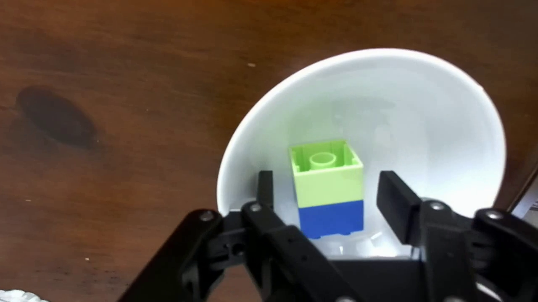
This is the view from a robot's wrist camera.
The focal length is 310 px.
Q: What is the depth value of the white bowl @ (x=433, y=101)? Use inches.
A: 5.6 in.
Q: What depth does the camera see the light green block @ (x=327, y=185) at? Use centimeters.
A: 14.1 cm.
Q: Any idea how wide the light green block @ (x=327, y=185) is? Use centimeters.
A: 3.2 cm.
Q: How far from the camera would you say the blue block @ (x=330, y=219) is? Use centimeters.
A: 14.7 cm.
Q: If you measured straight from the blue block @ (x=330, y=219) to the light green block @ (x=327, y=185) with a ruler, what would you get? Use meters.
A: 0.018 m.
